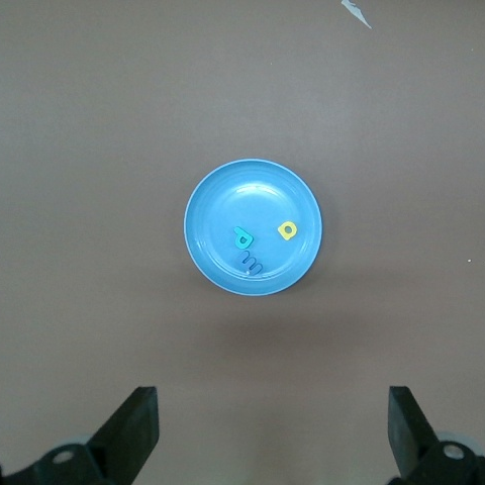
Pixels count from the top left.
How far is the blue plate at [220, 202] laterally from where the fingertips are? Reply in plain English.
Roughly 10.4cm left for the blue plate at [220, 202].
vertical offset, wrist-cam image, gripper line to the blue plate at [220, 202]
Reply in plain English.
9.1cm up.
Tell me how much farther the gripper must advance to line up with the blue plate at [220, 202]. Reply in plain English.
Approximately 41.4cm.
